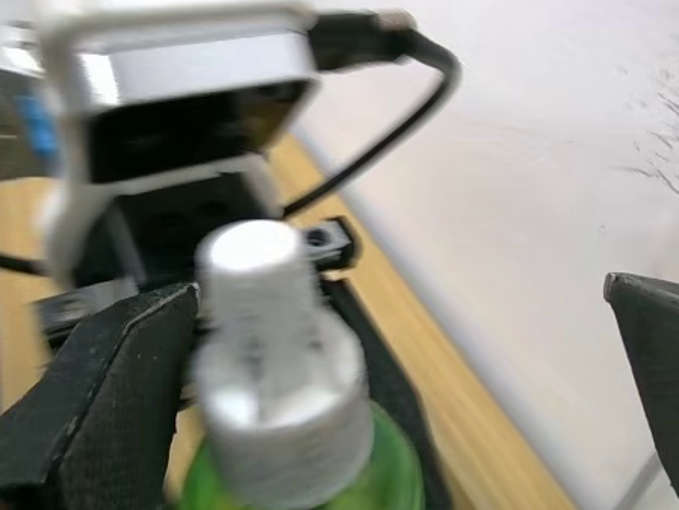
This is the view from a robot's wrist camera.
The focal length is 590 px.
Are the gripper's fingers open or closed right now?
Open
ok so the point at (291, 6) and the point at (543, 227), which one is further away from the camera in this shot
point at (543, 227)
So which is further, the point at (245, 332) or the point at (646, 258)?
point at (646, 258)
What's the z-distance of the white cap @ (268, 360) from the camera? Give it in cm. Number only.
9.0
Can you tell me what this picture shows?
A blurry close-up from a gripper's camera shows a grey and green object between dark gripper fingers, with a white device and black cable behind it on a wooden surface beside a white area.
The point at (434, 306) and the point at (167, 41): which is further from the camera?
point at (434, 306)
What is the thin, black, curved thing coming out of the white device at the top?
A cable
